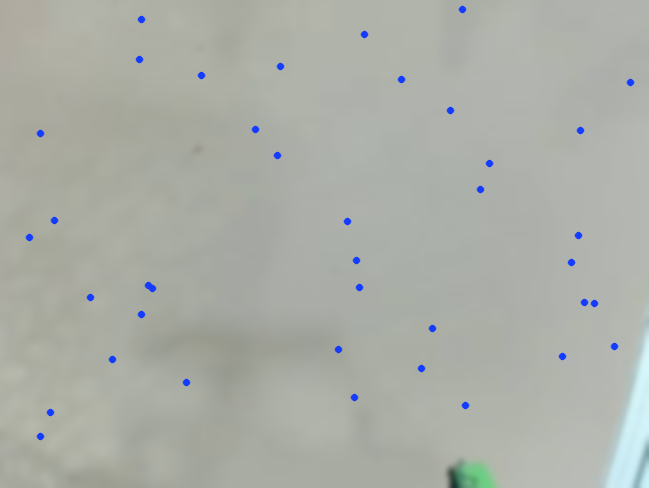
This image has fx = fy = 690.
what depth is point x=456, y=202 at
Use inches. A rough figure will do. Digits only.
11
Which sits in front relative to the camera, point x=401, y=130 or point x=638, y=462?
point x=401, y=130
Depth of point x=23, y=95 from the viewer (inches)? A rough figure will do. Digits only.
11
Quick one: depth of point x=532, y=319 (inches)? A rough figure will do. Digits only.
11
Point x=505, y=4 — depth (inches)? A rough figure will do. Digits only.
11
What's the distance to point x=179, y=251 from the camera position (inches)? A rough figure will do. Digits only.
11
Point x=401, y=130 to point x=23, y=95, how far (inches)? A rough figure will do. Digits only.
6
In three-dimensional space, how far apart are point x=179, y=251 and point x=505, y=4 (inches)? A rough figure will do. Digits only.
7
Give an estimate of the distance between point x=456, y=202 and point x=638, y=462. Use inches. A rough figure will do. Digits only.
11
